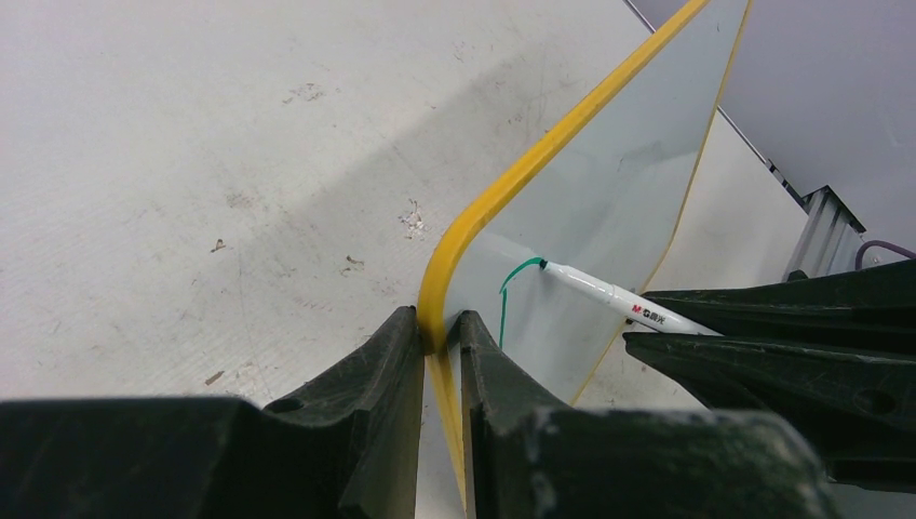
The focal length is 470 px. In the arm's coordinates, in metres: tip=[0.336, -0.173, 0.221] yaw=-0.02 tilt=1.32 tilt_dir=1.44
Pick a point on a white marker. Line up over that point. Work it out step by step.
White marker: at (637, 308)
Where the gripper would land: (439, 318)
Error right in the picture ≈ 0.088 m
Error up in the picture ≈ 0.017 m
Picture right, in the arm's axes = (cos(yaw), sin(yaw)) = (cos(-0.02), sin(-0.02)) = (1.000, -0.020)
Picture up, in the arm's axes = (-sin(yaw), cos(yaw)) = (0.020, 1.000)
Move = error right × picture right + error up × picture up = 0.088 × (1.000, -0.020) + 0.017 × (0.020, 1.000) = (0.088, 0.015) m
New position = tip + move = (0.336, -0.173) + (0.088, 0.015) = (0.424, -0.158) m
Length of the move = √(0.088² + 0.015²) = 0.089 m
Already lined up (within 0.02 m)? 0.089 ≥ 0.02, so no
